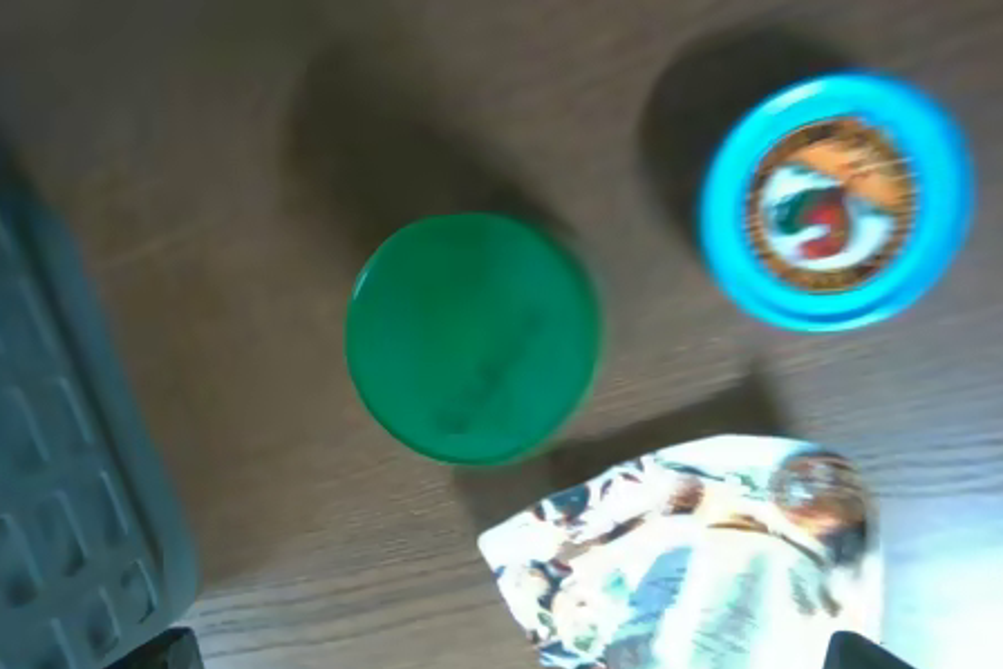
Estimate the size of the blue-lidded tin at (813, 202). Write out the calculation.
True span ≈ 7.5 cm
Opposite edges: (701, 202), (970, 202)
Span in the image = 970 - 701 = 269 px
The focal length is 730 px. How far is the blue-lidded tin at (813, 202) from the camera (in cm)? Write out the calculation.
Depth = focal length × true span / span in the image = 730 × 7.5 / 269 = 20.4 cm
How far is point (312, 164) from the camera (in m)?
0.268
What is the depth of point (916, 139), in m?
0.203
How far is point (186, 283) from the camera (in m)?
0.287
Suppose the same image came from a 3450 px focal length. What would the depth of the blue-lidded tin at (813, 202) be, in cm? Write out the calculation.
Depth = focal length × true span / span in the image = 3450 × 7.5 / 269 = 96.2 cm
